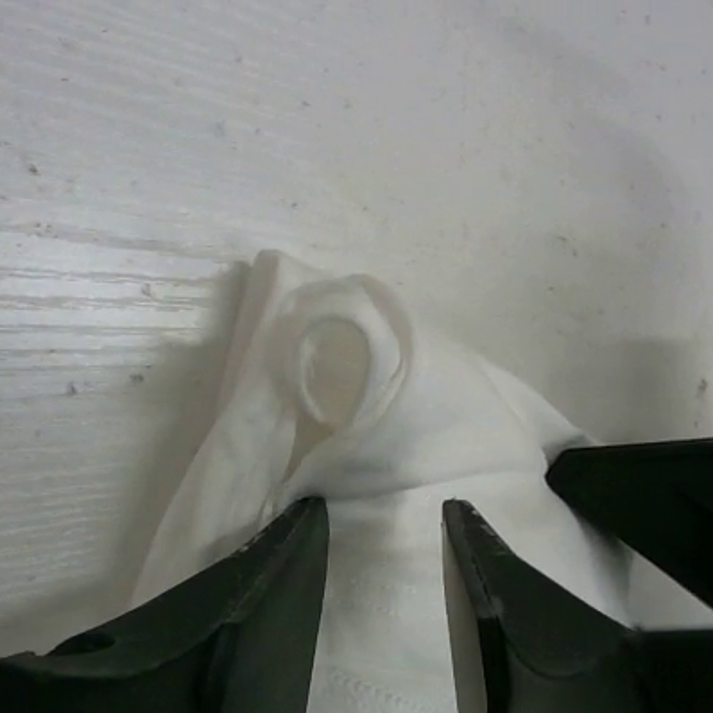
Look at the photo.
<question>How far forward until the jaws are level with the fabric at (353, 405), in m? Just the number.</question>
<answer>0.008</answer>
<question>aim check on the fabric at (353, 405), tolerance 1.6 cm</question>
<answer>nope</answer>
